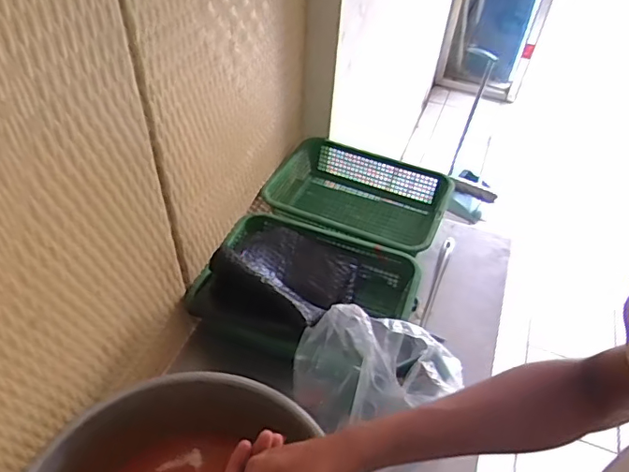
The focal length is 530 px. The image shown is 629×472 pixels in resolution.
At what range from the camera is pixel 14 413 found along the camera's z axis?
59.4cm

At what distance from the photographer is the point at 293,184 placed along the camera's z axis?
1.221 metres

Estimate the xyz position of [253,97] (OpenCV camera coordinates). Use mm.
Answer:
(-106, -238, 906)

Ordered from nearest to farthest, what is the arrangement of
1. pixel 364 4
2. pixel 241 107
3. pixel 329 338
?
pixel 329 338 → pixel 241 107 → pixel 364 4

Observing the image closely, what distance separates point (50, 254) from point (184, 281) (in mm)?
312

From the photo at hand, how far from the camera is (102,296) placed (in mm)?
673

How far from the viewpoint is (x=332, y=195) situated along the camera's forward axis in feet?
3.991

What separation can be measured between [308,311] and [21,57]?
19.69 inches

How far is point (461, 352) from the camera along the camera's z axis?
928 mm

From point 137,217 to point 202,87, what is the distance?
207mm

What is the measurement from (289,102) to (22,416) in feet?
2.367

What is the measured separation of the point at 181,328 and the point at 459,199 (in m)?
1.803

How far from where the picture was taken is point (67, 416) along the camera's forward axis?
68.3cm

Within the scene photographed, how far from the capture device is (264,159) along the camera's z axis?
40.43 inches

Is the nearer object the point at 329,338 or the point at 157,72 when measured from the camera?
the point at 157,72

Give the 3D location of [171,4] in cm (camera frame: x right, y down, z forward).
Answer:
(-16.8, -27.3, 61.9)

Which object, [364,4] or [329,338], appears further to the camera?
[364,4]

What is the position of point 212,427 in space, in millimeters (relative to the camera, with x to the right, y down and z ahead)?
(-132, 249, 684)

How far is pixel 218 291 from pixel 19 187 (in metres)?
0.373

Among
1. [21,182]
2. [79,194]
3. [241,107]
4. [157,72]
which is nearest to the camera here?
[21,182]

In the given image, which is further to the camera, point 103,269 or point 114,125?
point 103,269

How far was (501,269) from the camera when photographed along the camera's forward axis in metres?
1.070

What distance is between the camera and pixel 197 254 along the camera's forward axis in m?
0.877
